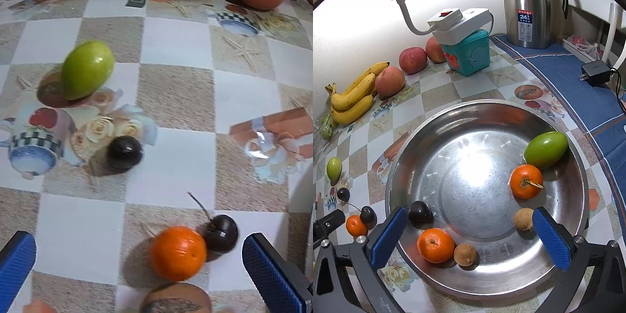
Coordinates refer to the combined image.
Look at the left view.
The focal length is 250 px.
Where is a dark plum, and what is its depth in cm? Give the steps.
Pixel: (125, 151)
Endpoints: (105, 154), (143, 154)
Apparent size = 143 - 105 = 38 px
True size: about 2.7 cm
Distance from the camera = focal length * true size / apparent size = 250 * 2.7 / 38 = 17.8 cm
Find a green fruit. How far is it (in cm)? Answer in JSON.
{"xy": [88, 70], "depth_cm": 18.0}
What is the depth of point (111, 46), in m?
0.222
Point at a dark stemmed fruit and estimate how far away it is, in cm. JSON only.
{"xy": [220, 233], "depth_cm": 15.5}
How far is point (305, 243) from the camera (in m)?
0.167
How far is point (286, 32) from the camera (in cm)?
22.9
